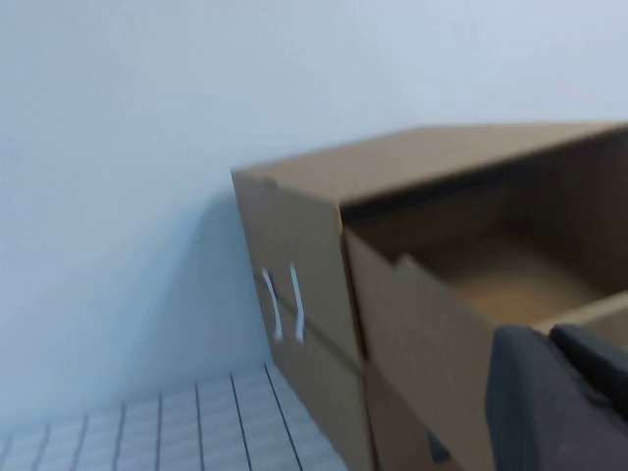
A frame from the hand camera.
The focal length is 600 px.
| the surface at (x=525, y=90) distance from lens (inches) | 30.4 |
| the surface at (x=527, y=109) distance from lens (inches) | 30.7 |
| the surface at (x=402, y=450) distance from lens (inches) | 19.2 |
| the surface at (x=512, y=190) distance from lens (inches) | 24.6 |
